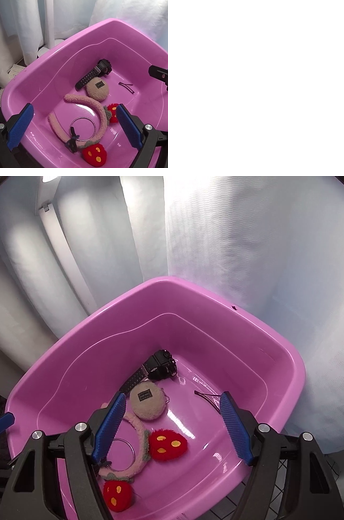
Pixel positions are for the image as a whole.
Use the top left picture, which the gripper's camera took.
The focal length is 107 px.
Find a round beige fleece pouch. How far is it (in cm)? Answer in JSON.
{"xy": [97, 91], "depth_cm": 29.5}
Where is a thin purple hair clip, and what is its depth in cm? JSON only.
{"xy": [126, 87], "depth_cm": 34.9}
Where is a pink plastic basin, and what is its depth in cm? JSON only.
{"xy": [19, 90], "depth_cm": 14.1}
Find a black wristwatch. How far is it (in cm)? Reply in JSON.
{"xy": [95, 73], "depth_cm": 31.6}
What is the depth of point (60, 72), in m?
0.22
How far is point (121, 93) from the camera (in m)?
0.34
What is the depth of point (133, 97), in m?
0.33
